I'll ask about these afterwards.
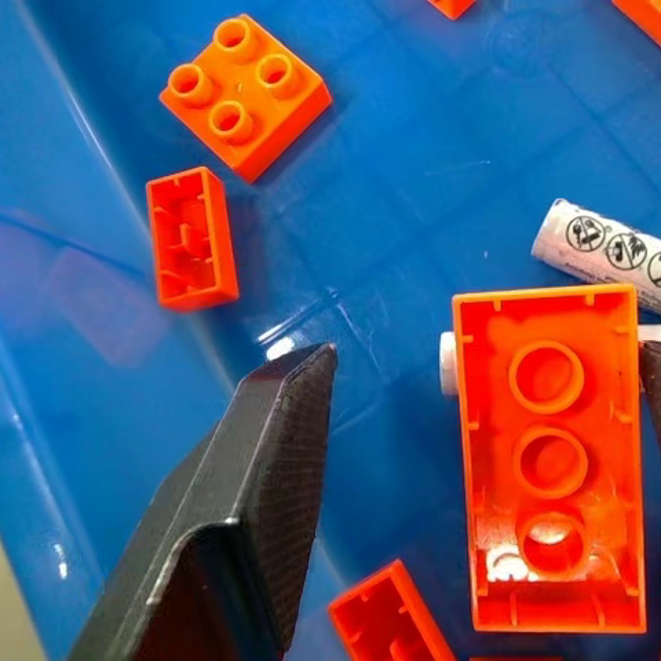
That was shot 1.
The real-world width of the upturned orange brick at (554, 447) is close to 0.031 meters.
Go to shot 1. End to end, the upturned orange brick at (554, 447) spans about 0.058 meters.
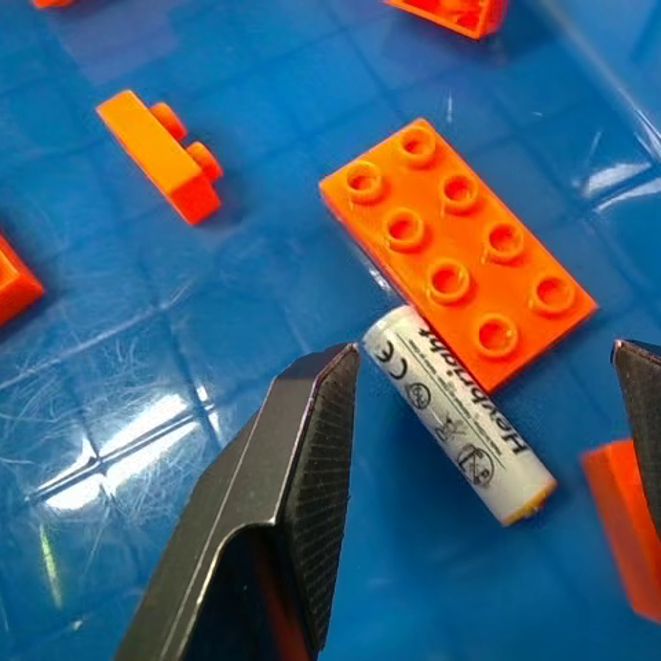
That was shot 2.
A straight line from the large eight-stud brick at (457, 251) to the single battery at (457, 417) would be 0.036 meters long.
